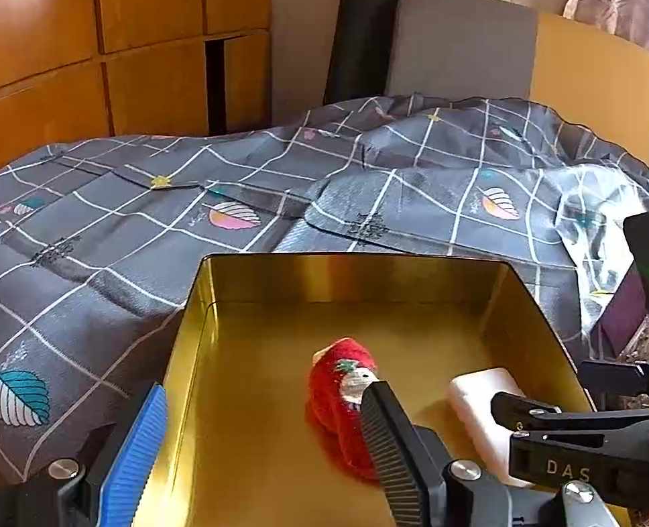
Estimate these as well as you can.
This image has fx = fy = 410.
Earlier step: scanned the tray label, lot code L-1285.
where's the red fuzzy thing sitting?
in the gold tray
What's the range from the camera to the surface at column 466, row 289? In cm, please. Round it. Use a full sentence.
The surface at column 466, row 289 appears at a camera distance of 37 cm.
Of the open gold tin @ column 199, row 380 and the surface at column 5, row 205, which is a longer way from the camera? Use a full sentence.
Comparing the surface at column 5, row 205 and the open gold tin @ column 199, row 380, the more distant object is the surface at column 5, row 205.
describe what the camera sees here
Black gripper fingers reach over a shiny gold tray holding a red fuzzy item and a pale block, with a bed behind it.
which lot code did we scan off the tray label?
L-1285
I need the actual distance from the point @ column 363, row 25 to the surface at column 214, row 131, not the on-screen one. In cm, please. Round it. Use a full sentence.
Taking depth into account, the point @ column 363, row 25 and the surface at column 214, row 131 are 57 cm apart.
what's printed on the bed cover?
white grid lines and leaves
